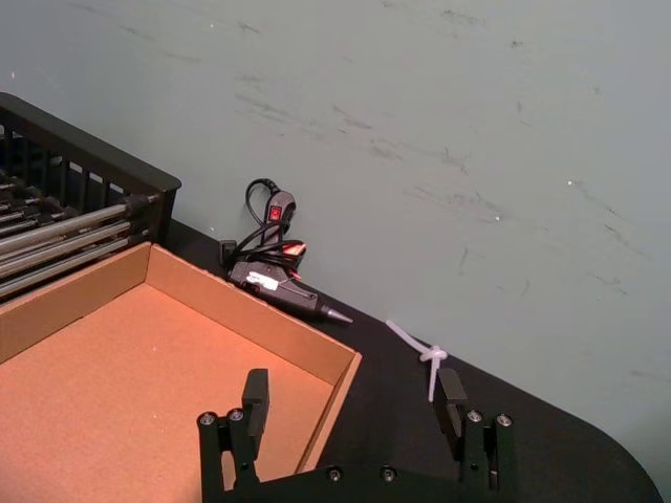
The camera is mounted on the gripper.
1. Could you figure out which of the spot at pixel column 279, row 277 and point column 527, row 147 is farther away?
The spot at pixel column 279, row 277, I'd say.
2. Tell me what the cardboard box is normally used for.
It is normally used for holding, storing or carrying things.
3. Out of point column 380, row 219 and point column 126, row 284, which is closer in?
The nearer one is point column 126, row 284.
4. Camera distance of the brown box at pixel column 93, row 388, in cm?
The camera is 25.7 cm from the brown box at pixel column 93, row 388.
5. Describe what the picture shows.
A black gripper is over a dark table holding an open cardboard box, a dark corded tool with a pointed tip, a knotted white strap and a black rack with metal rods, all beside a scuffed grey wall.
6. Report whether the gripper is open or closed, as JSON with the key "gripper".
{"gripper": "open"}
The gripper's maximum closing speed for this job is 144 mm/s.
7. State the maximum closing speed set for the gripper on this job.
The maximum closing speed is 144 mm/s.
